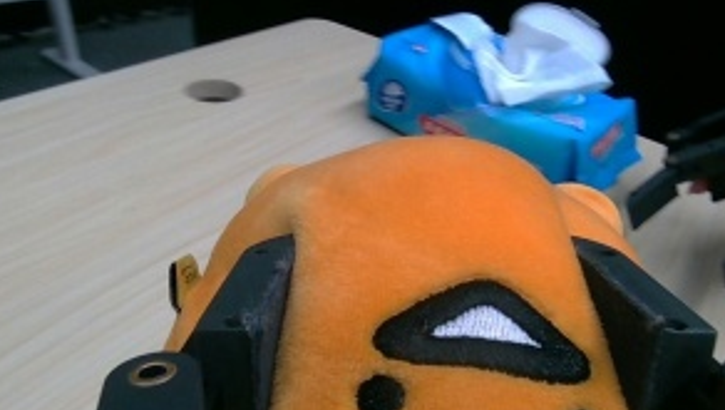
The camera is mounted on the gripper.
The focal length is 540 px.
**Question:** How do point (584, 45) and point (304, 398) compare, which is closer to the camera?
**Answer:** point (304, 398)

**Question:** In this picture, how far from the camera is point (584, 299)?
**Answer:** 81 millimetres

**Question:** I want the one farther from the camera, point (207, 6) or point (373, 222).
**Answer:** point (207, 6)

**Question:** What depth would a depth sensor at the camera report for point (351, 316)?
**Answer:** 76 millimetres

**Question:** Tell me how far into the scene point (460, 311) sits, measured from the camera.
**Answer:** 76 millimetres

